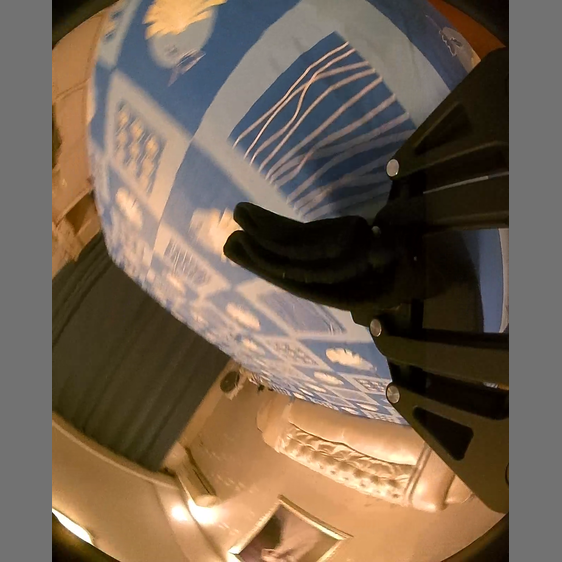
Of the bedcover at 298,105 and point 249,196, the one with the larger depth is point 249,196.
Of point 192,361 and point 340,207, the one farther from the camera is point 192,361.
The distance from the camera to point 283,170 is 0.190 meters.
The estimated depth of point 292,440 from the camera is 1.489 meters.
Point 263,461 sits 1.677 meters from the camera.
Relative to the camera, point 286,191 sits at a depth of 0.210 meters.
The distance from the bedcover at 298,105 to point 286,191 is 0.094 meters.
